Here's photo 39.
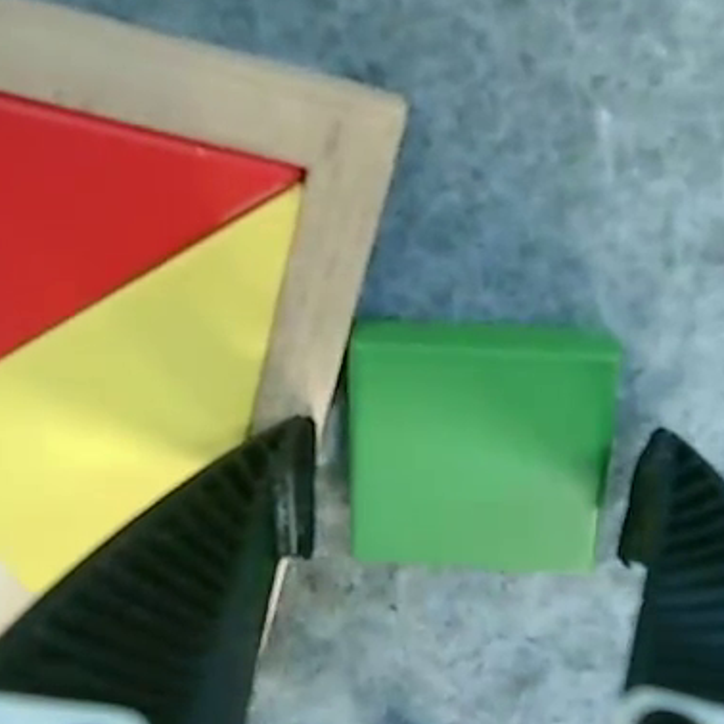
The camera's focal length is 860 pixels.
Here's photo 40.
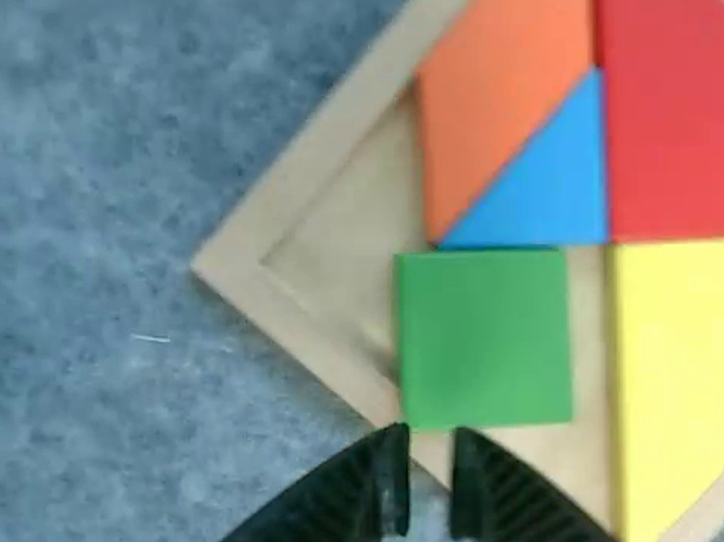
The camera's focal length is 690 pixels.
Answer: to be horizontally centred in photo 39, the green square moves left.
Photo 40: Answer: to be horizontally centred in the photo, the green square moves left.
